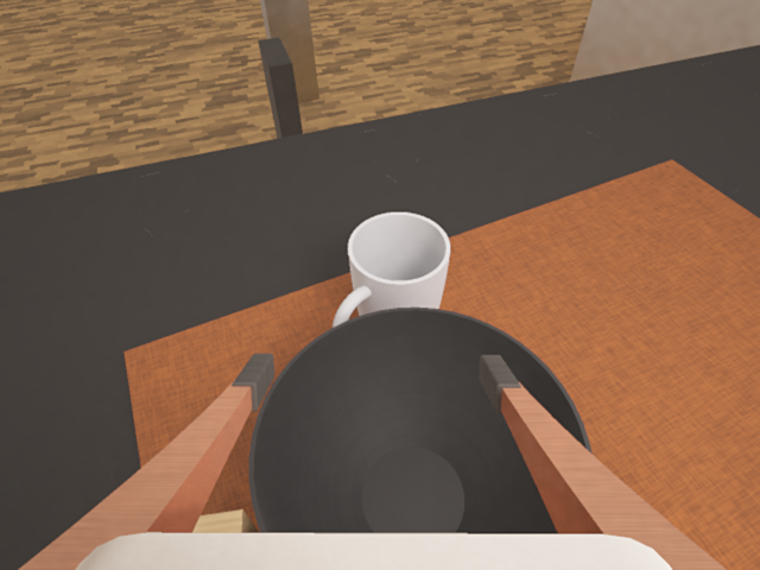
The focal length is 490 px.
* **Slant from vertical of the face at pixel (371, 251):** 2 degrees
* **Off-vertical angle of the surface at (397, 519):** 90 degrees
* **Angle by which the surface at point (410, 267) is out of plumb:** 5 degrees
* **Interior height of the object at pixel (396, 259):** 8.9 centimeters
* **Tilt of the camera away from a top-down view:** 41 degrees
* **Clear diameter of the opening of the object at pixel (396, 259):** 7.2 centimeters
